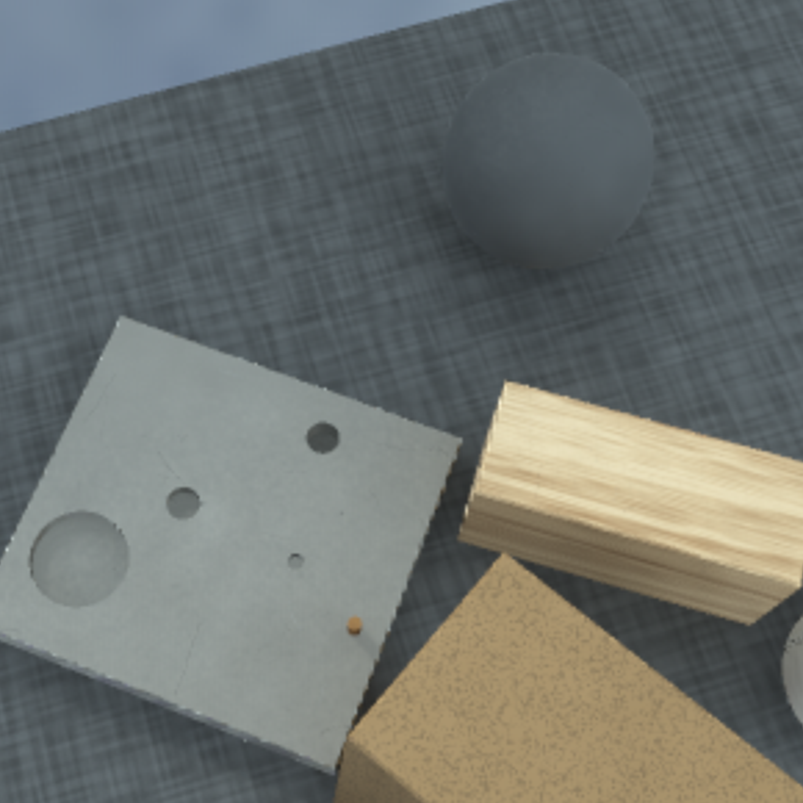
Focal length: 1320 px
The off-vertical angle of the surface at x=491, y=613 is 90 deg.
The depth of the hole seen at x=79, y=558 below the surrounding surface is 5 mm.
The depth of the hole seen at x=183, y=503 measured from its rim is 5 mm.
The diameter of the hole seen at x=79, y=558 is 31 mm.
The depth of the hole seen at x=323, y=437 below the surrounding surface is 8 mm.
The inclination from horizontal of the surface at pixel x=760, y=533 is 0 deg.
